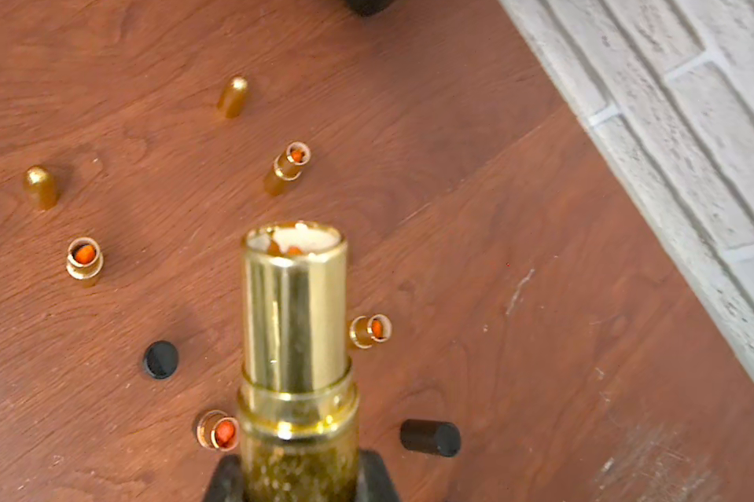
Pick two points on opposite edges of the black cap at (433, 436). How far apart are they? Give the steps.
Actual span ≈ 4.4 cm
Edge pixels: (399, 430), (460, 442)
Apparent span = √((460 - 399)² + (442 - 430)²) = 62 px
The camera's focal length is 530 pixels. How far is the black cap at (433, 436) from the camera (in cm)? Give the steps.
Depth = focal length × actual span / apparent span = 530 × 4.4 / 62 = 37.6 cm
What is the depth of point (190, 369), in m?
0.35
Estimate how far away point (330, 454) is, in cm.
7.8
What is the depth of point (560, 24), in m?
0.55
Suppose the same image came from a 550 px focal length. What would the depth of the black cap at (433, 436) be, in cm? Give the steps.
Depth = focal length × actual span / apparent span = 550 × 4.4 / 62 = 39.0 cm
